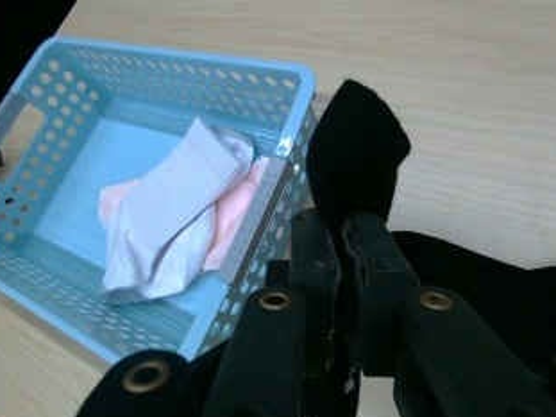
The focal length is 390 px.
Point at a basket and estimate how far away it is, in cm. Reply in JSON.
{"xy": [120, 93], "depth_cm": 41.2}
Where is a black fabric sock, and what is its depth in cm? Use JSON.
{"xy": [537, 305], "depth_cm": 22.8}
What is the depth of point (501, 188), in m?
0.264
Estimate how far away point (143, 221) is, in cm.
32.0
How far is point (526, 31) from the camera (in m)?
0.299
